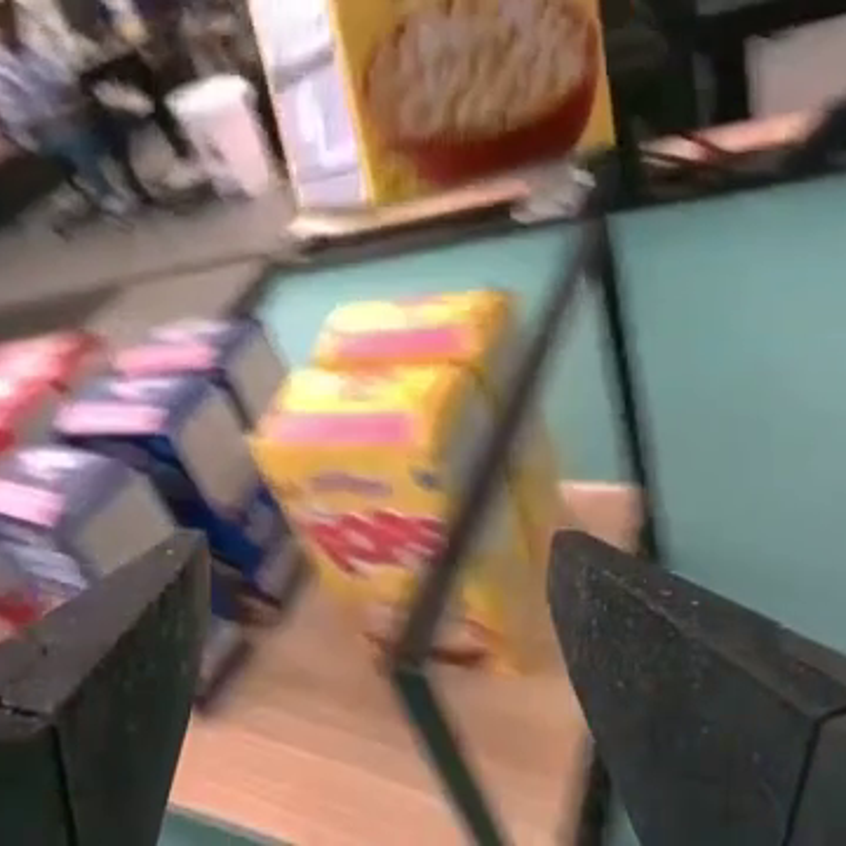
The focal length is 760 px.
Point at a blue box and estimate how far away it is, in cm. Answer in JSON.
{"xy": [156, 421], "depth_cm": 31.1}
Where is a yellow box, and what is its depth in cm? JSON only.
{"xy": [475, 74], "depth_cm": 16.6}
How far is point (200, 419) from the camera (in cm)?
31.8
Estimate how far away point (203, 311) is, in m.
3.239
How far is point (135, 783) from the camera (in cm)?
7.5
